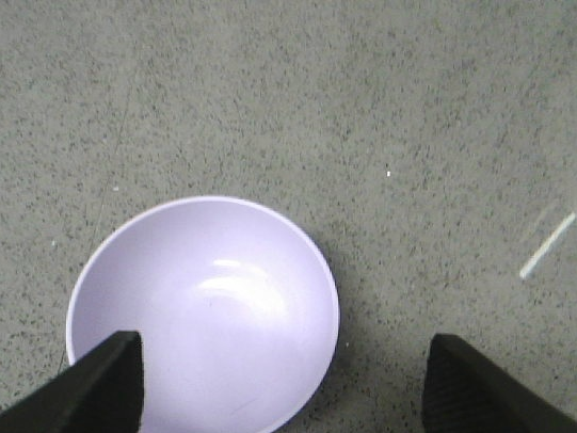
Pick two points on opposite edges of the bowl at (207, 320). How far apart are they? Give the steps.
Physical size ~ 13.5 cm
Opposite edges: (124, 224), (290, 417)
Apparent size = sqrt((290 - 124)**2 + (417 - 224)**2) = 255 px
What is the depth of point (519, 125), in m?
0.409
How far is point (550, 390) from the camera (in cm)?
31.2
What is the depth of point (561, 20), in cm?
46.9
